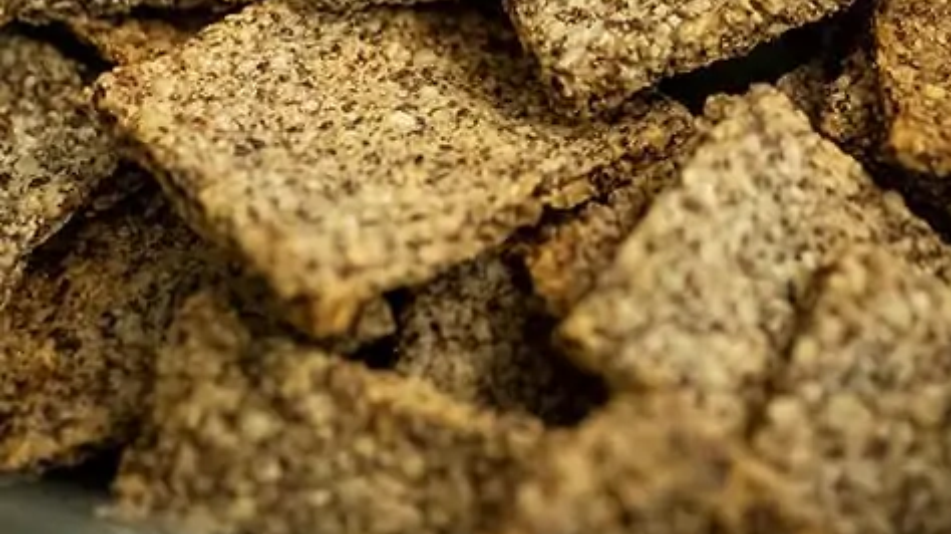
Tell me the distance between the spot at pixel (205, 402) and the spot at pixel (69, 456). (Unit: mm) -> Approximately 19 mm.
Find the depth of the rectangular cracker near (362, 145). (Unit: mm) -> The depth is 353 mm.
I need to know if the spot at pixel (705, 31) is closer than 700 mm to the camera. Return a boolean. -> true
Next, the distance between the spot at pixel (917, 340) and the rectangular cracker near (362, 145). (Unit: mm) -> It comes to 61 mm.
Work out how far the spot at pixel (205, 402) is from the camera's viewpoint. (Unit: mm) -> 341 mm.
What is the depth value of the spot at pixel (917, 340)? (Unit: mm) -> 339 mm from the camera.
